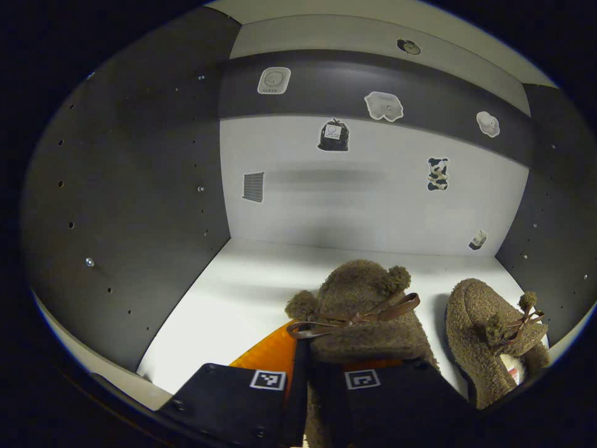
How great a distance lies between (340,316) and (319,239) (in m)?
0.21

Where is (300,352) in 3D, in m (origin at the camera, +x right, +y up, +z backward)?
(-0.001, -0.076, -0.084)

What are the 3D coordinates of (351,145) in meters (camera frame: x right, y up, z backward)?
(0.063, 0.109, -0.218)

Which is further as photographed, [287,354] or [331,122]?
[331,122]

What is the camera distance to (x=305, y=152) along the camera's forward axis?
9.23 inches

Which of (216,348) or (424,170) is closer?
(216,348)

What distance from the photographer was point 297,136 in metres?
0.22

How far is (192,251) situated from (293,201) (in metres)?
0.16

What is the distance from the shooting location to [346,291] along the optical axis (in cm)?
13.5

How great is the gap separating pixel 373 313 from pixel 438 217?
235 mm

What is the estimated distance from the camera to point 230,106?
206 mm

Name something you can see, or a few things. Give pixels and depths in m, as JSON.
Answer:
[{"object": "stickered back panel", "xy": [365, 205], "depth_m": 0.266}, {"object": "white cabinet shelf", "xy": [228, 292], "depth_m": 0.234}]

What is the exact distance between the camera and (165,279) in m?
0.17

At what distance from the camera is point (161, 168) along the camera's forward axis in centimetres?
14.5

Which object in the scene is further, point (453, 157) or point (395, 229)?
point (395, 229)

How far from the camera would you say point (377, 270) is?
148 millimetres

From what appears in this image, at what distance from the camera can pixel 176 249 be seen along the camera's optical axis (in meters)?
0.18

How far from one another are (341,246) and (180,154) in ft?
0.90
